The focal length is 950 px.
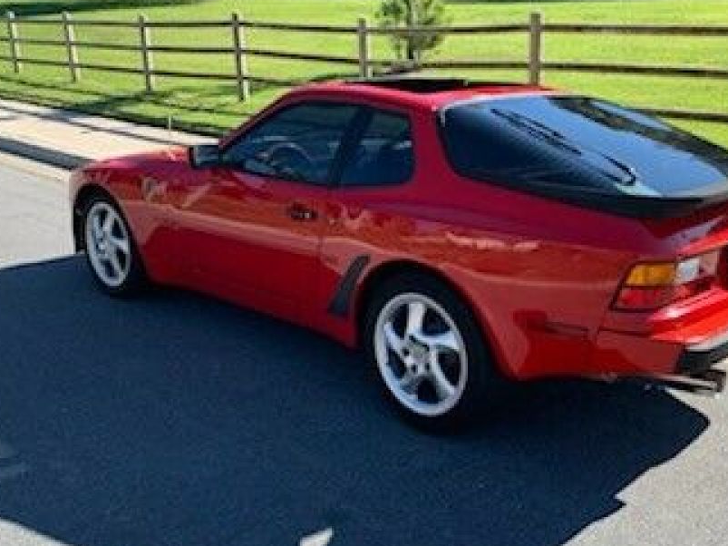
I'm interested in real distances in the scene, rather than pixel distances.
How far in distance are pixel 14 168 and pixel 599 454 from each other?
29.1ft

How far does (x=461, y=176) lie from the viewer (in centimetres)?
388

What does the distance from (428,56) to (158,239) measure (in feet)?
33.9

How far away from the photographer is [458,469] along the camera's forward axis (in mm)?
3766

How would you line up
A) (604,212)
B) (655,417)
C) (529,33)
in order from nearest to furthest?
(604,212) → (655,417) → (529,33)

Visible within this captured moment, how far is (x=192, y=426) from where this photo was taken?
4232mm

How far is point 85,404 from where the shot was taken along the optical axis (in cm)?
450

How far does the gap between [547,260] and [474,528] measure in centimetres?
101

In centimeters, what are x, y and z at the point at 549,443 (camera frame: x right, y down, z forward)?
(78, 72, 396)

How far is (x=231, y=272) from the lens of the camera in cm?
505

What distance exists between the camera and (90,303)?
596 centimetres

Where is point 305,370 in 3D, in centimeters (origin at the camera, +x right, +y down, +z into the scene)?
(-29, 49, 481)

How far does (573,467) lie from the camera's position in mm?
3749

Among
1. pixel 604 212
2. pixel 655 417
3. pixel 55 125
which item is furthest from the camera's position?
pixel 55 125

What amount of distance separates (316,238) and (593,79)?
11.7 metres

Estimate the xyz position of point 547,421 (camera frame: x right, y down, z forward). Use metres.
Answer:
(0.81, 0.66, 4.15)

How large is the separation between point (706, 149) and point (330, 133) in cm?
178

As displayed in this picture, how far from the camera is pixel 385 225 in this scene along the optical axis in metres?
4.09

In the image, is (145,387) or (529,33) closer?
(145,387)

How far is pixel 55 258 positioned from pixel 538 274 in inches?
178

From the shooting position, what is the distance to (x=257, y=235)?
15.7 ft

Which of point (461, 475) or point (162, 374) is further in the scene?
point (162, 374)
